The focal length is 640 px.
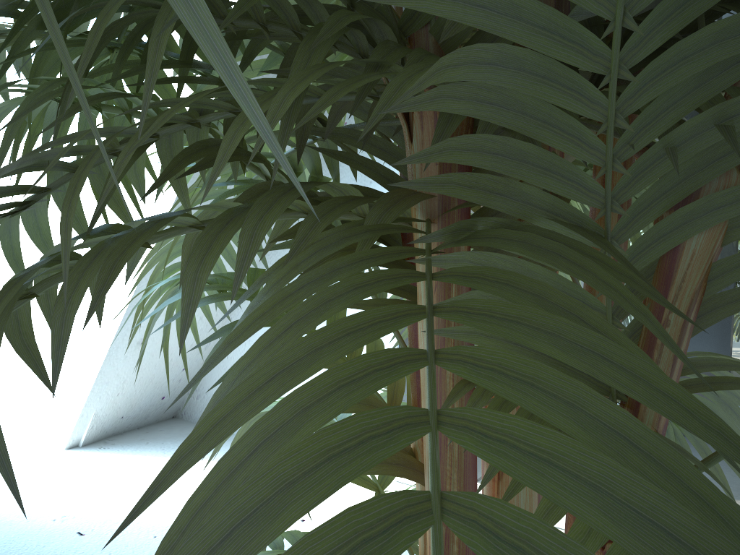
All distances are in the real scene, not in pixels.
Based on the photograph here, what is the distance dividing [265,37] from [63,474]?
192 cm

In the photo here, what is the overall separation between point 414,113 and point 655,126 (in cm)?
11

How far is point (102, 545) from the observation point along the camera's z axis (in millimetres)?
1495

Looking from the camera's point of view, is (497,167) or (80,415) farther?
(80,415)

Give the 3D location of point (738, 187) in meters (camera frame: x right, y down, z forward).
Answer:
(0.13, -0.03, 0.23)

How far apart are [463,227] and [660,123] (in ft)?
0.25

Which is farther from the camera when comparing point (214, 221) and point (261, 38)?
point (261, 38)

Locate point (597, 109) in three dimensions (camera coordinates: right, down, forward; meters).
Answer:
(0.08, -0.06, 0.22)

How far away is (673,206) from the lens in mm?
255

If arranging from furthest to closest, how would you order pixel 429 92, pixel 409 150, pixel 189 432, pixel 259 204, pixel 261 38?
pixel 189 432 → pixel 261 38 → pixel 409 150 → pixel 259 204 → pixel 429 92

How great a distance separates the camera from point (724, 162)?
0.77 ft

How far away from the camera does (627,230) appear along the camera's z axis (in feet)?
0.82

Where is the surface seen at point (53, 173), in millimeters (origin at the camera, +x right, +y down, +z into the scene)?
(-159, -52, 323)

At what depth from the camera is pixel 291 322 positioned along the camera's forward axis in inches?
8.1

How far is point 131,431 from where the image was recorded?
90.2 inches

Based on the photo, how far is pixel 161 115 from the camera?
0.23 meters

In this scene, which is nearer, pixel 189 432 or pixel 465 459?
pixel 465 459

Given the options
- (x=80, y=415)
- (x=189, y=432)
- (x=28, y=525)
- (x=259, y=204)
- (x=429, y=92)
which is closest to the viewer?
(x=429, y=92)

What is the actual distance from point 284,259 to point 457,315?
9cm

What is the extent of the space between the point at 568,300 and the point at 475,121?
137 mm

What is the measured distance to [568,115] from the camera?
0.23 meters

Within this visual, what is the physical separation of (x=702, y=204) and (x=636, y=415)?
96 millimetres

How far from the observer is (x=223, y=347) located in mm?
215
